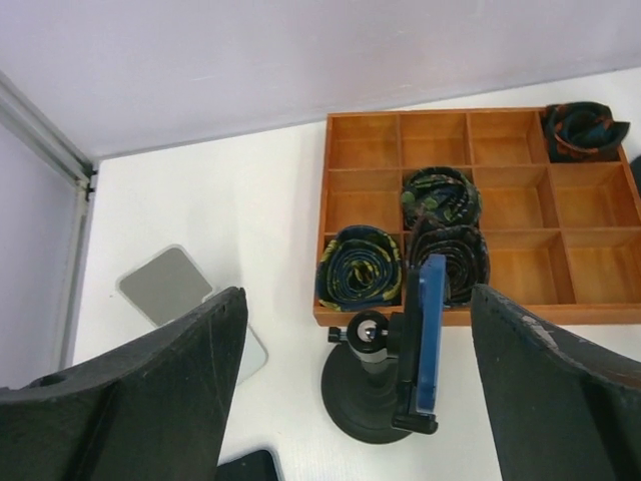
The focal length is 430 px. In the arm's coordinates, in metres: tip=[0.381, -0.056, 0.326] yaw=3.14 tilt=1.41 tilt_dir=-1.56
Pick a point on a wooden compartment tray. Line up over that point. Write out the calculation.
Wooden compartment tray: at (588, 288)
Going straight down, the gripper lands at: (383, 421)
Gap right in the image ~ 0.225 m
Gap up in the image ~ 0.131 m
Image right, in the arm's axes = (cos(yaw), sin(yaw)) = (cos(3.14), sin(3.14)) = (-1.000, 0.002)
Image up, in the arm's axes = (-sin(yaw), cos(yaw)) = (-0.002, -1.000)
Move = gap right * image right + gap up * image up = 0.225 * (-1.000, 0.002) + 0.131 * (-0.002, -1.000) = (-0.225, -0.131) m
New position = tip + move = (0.381, -0.056) + (-0.225, -0.131) = (0.156, -0.187) m
Distance to move = sqrt((-0.225)**2 + (-0.131)**2) = 0.260 m
Lined up already (within 0.02 m)? 0.260 >= 0.02, so no
